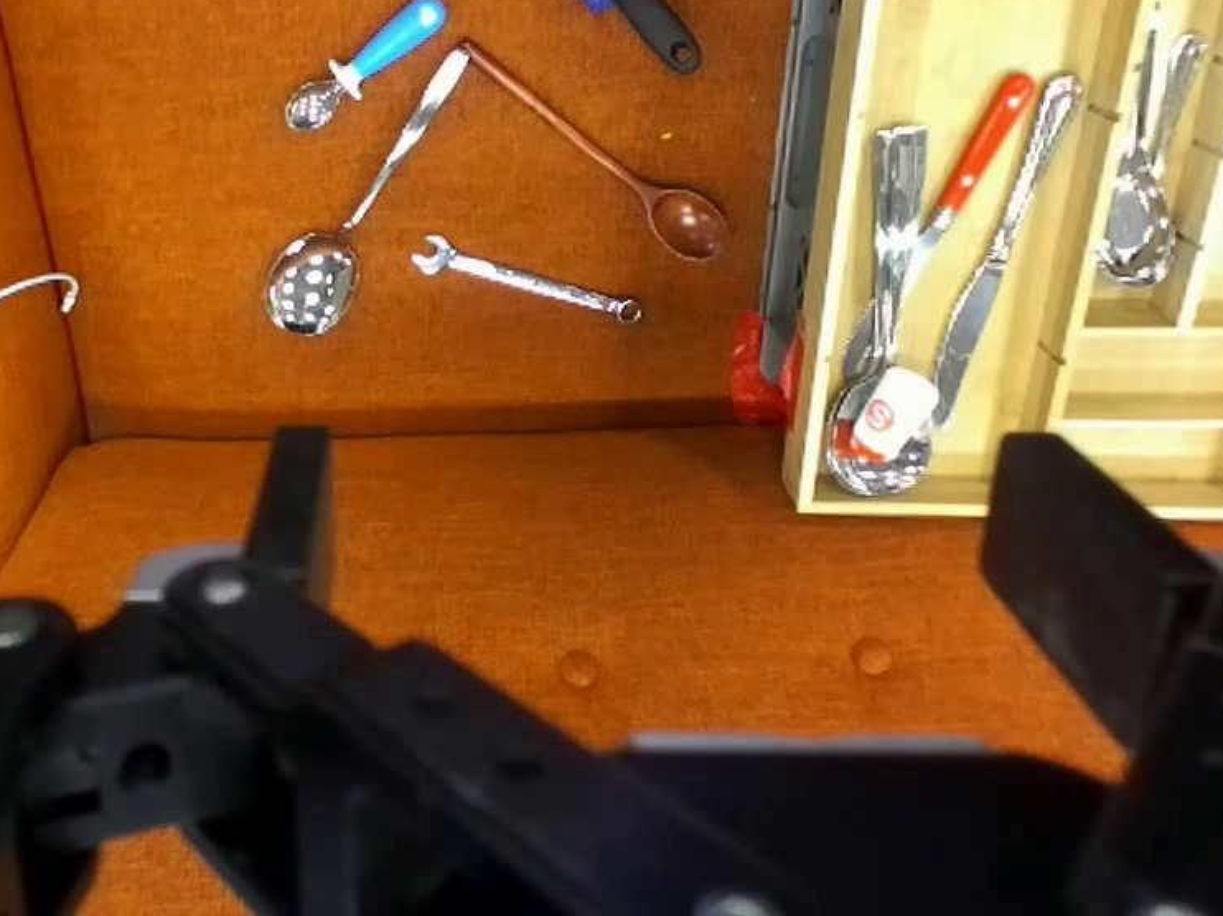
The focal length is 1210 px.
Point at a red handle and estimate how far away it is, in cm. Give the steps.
Position in the image: (1011, 98)
Endpoints: (949, 212), (1024, 75)
Span in the image = √((1024 − 949)² + (212 − 75)²) = 156 px
Real span ≈ 7.8 cm
Depth = focal length × real span ÷ span in the image = 1210 × 7.8 ÷ 156 = 60.5 cm
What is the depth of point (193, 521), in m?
0.805
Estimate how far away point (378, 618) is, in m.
0.708
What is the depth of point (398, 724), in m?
0.089
